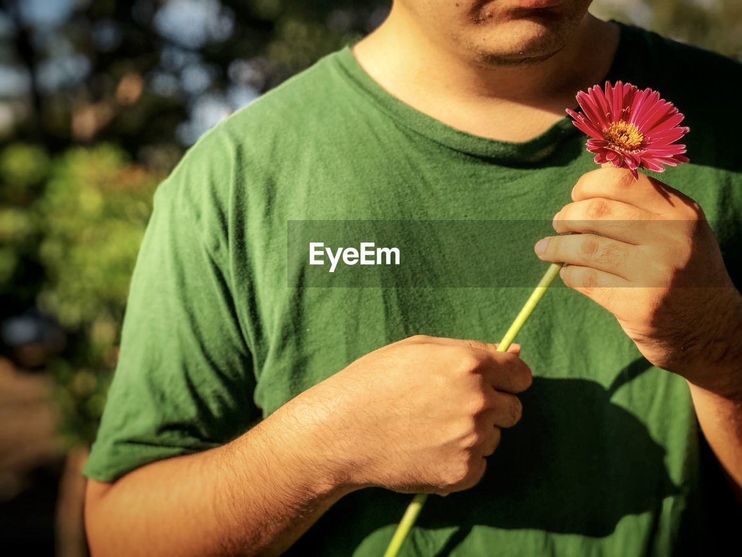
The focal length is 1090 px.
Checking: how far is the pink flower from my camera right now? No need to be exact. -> 27 inches
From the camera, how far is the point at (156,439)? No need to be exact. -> 31 inches
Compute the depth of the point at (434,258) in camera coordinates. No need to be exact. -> 31 inches
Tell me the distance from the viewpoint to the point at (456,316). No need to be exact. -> 31 inches
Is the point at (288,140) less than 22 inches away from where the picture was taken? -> nope
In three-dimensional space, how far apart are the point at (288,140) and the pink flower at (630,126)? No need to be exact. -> 10 inches
